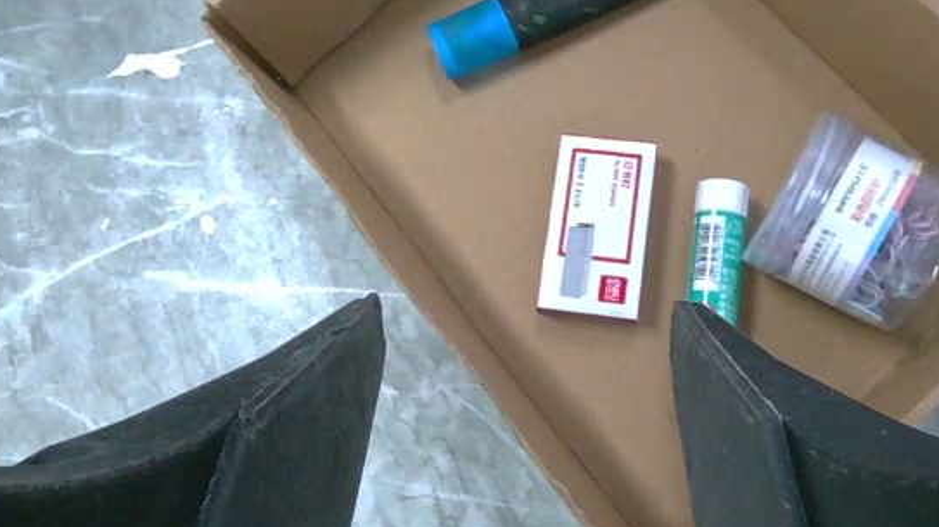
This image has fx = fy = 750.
Ignoring sideways offset, the glue stick located at column 713, row 284 is ahead of the fingertips along the gripper's axis by 7.6 cm.
The cardboard located at column 836, row 11 lies roughly 20.0 cm from the fingertips.
To line the gripper up with the glue stick located at column 713, row 284, it needs to move 6.1 cm right.
Looking through the camera, the marker located at column 540, row 7 is about 30.5 cm away.
